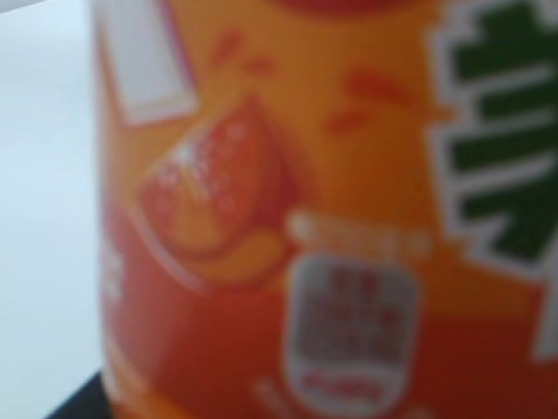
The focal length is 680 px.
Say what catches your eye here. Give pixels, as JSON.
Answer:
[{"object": "meinianda bottle", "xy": [377, 201]}]

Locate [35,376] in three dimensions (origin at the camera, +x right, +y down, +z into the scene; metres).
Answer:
(-0.085, 0.058, 0.253)

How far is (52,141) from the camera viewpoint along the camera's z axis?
1.239 feet

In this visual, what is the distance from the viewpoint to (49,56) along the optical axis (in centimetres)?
46.2

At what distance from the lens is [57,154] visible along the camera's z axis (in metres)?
0.368

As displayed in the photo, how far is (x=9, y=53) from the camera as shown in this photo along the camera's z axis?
45.5 centimetres

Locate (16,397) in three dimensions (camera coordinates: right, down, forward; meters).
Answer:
(-0.089, 0.063, 0.246)

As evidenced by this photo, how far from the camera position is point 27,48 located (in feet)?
1.530

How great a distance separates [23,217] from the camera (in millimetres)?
322

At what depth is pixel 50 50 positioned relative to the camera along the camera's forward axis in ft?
1.544

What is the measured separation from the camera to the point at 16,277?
0.290 meters
